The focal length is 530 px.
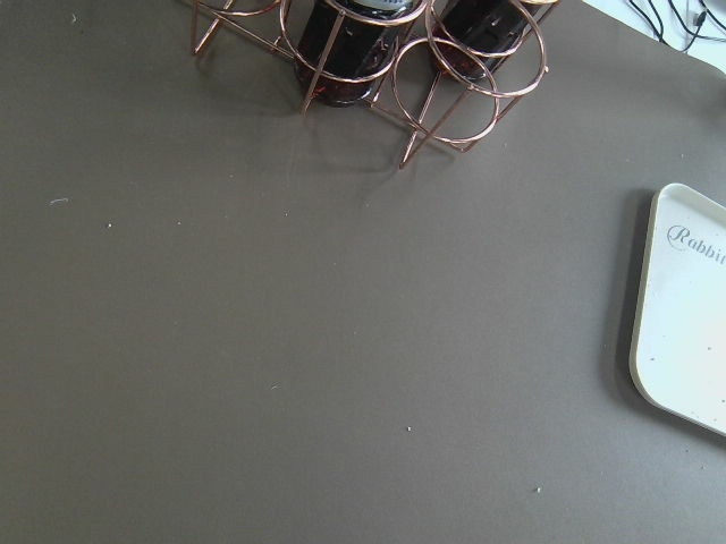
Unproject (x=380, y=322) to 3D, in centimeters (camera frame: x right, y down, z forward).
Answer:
(1.2, 3.5, 38.6)

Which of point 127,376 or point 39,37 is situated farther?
point 39,37

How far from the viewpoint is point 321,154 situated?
405 mm

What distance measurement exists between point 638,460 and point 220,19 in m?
0.48

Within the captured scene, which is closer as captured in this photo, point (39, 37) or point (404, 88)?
point (39, 37)

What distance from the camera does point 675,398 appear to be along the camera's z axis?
45.4cm

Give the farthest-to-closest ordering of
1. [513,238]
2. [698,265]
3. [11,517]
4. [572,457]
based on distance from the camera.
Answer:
[698,265], [513,238], [572,457], [11,517]

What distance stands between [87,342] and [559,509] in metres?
0.35

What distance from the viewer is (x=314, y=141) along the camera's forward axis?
40.7 cm

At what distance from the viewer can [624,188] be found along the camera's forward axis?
19.65 inches

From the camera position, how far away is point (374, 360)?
0.38 meters

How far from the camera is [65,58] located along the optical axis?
1.183ft

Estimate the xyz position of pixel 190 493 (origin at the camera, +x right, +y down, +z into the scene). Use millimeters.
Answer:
(-105, 132, 318)

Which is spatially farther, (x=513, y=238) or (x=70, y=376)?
(x=513, y=238)

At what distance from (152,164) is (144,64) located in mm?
79

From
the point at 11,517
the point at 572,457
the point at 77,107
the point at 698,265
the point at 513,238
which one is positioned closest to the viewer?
the point at 11,517

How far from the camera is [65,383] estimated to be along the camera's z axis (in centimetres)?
31.2

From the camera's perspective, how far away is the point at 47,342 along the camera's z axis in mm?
315

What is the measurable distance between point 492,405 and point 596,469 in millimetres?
101

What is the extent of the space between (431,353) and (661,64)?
1.403ft

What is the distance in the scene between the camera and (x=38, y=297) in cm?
31.9

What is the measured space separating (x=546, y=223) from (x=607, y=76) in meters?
0.19

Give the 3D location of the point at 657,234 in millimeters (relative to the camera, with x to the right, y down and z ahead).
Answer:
(276, -39, 495)
